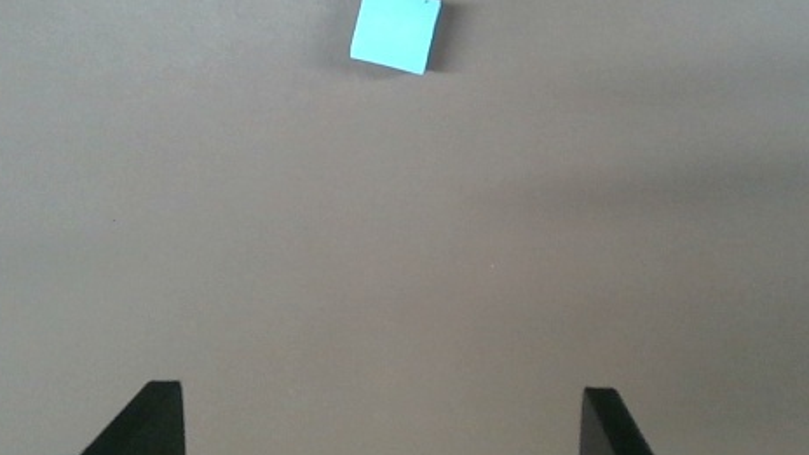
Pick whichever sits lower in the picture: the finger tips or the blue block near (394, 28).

The finger tips

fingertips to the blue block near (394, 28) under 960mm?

Yes

